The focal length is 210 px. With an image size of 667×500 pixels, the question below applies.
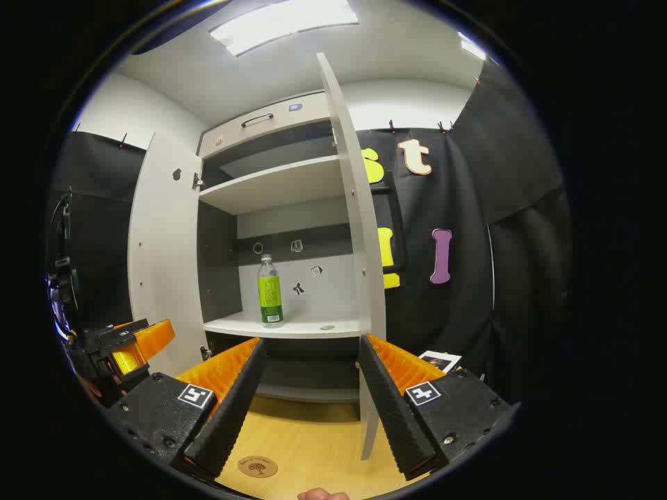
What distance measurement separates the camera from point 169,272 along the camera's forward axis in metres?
0.450

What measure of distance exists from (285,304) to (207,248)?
0.371 metres

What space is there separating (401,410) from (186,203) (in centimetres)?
74.0

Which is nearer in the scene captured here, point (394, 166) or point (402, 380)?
point (402, 380)

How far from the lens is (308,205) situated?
769mm

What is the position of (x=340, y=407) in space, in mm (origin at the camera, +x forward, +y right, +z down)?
(419, 42, 495)

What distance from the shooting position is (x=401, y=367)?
9.8cm

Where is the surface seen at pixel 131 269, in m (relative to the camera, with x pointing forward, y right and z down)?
(0.320, -0.485, 0.038)

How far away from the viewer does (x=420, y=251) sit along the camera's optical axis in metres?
0.919

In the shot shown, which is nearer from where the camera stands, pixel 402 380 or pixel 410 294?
pixel 402 380

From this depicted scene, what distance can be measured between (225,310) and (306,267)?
357 millimetres

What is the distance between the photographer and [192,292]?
530mm

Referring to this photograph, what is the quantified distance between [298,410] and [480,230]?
1.155 m

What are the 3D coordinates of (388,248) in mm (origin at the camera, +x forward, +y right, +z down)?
(930, 247, -12)

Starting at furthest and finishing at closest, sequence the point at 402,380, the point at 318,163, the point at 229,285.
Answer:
the point at 229,285 → the point at 318,163 → the point at 402,380

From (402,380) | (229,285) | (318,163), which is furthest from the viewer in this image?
(229,285)

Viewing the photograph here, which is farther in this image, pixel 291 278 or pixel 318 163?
pixel 291 278

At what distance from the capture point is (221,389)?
0.069 meters

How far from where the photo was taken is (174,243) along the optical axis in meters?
0.482

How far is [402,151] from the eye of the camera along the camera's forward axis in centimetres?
96.2

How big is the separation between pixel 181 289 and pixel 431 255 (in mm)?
1007

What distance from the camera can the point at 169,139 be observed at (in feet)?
1.412

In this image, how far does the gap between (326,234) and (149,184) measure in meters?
0.629
